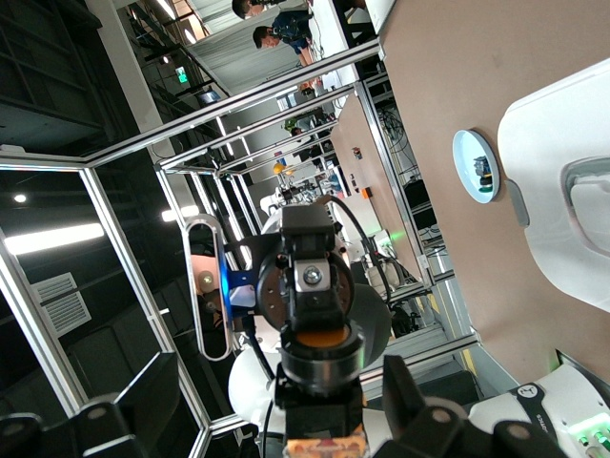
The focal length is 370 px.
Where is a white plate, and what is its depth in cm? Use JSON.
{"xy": [471, 145], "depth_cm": 84.0}
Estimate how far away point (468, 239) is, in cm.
113.4
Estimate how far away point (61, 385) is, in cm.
94.4
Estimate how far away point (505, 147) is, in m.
0.439
